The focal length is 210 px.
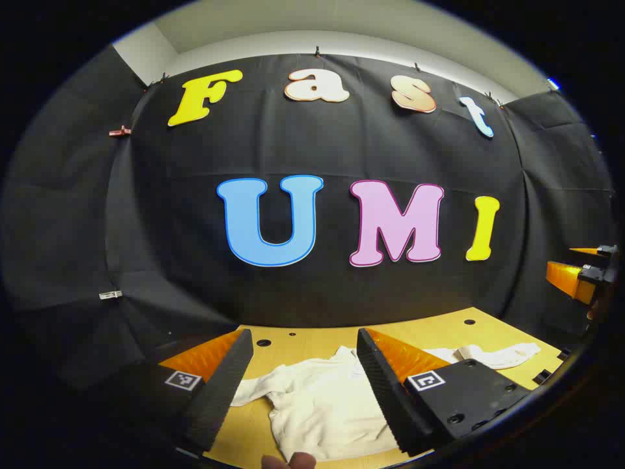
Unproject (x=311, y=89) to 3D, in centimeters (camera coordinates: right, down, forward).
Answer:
(0.2, -63.7, 62.3)

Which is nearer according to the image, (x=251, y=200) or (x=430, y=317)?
(x=251, y=200)

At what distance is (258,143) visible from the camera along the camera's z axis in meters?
0.611

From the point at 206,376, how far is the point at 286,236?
59.6cm

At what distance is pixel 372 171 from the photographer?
2.101ft

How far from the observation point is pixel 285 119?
0.615 meters

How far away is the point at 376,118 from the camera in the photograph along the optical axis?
629 mm

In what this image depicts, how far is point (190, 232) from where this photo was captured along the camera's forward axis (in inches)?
25.38

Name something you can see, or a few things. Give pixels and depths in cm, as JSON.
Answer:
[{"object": "pale wooden table", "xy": [306, 339], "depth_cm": 70.0}]

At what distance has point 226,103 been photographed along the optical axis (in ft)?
1.951

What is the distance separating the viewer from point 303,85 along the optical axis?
24.38 inches

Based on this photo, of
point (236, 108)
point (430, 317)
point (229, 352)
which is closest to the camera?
point (229, 352)

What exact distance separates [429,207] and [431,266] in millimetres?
254

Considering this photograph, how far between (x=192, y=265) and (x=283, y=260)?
0.349 meters

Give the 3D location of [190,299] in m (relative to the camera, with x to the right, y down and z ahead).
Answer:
(-0.493, 0.297, 0.703)

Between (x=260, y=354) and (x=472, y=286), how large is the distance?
36.90 inches

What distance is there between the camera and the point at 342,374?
18.62 inches

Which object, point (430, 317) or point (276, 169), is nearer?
point (276, 169)
